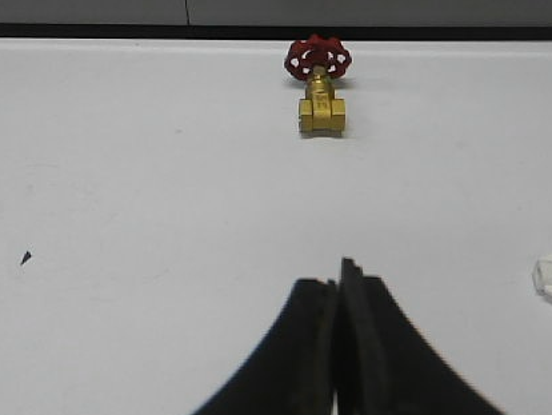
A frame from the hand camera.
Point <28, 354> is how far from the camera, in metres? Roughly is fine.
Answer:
roughly 0.38 m
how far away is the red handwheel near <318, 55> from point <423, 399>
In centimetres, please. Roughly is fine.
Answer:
roughly 45 cm
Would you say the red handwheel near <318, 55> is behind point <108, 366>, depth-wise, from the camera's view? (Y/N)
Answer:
Y
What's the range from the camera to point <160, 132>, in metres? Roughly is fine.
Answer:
roughly 0.50 m
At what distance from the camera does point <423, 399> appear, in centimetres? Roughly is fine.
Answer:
roughly 8 cm
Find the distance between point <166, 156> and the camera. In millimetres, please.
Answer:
roughly 481 mm
